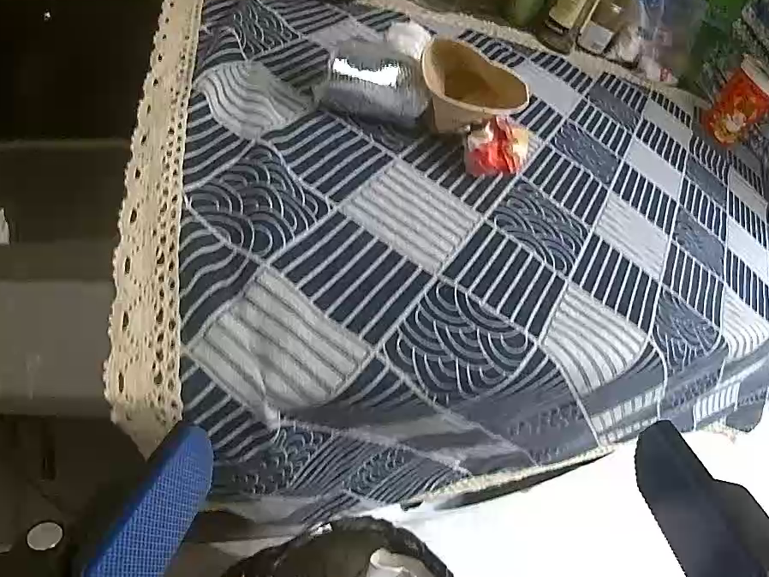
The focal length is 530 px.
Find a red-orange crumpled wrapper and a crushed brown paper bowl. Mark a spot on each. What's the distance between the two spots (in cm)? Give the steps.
Red-orange crumpled wrapper: pixel (496, 146), depth ≈ 37.4 cm
Crushed brown paper bowl: pixel (470, 94), depth ≈ 38.2 cm
Offset across the image ≈ 4.6 cm
Depth offset = 38.2 − 37.4 = 0.8 cm
Straight-line distance = √(offset across the image² + depth offset²) = √(4.6² + 0.8²) = 4.7 cm
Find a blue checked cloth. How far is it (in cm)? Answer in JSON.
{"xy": [477, 257], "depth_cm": 35.2}
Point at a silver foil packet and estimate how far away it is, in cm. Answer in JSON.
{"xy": [372, 86], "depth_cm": 35.3}
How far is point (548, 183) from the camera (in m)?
0.44
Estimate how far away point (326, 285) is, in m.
0.29
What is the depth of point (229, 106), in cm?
34.4
